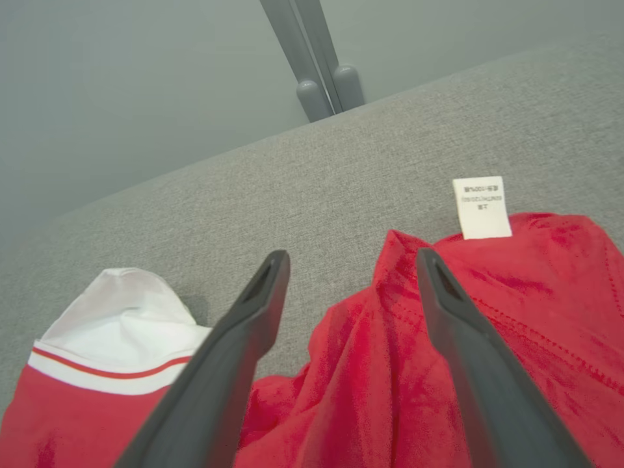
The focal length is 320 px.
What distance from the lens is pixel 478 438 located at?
0.059 meters

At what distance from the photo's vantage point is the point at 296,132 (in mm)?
305

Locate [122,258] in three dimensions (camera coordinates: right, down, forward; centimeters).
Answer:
(-15.5, 2.0, 27.5)

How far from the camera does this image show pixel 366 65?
52.0 cm

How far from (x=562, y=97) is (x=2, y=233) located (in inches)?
41.30

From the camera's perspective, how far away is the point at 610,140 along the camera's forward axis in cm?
17.6

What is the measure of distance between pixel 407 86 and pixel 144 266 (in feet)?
1.672

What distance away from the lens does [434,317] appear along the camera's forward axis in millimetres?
83

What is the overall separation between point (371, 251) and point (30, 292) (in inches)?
12.02

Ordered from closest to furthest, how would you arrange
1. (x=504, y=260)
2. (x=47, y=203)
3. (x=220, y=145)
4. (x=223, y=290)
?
1. (x=504, y=260)
2. (x=223, y=290)
3. (x=220, y=145)
4. (x=47, y=203)

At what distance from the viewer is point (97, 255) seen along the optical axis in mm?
290

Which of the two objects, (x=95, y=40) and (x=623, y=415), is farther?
(x=95, y=40)

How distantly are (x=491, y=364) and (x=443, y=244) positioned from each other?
3.65 inches

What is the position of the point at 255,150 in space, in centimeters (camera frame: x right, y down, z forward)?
(-5.3, -8.0, 31.1)

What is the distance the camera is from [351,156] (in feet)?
0.809

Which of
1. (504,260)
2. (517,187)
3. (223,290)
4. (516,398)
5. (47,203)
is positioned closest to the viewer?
(516,398)

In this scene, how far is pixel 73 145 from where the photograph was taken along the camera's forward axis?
0.594 metres

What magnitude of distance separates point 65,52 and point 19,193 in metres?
0.364

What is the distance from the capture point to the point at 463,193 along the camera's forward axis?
15.4 cm

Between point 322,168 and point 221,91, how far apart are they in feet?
1.219

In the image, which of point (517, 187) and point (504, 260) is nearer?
point (504, 260)

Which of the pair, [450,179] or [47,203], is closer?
[450,179]

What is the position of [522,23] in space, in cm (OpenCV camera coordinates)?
(33.3, -33.5, 46.9)
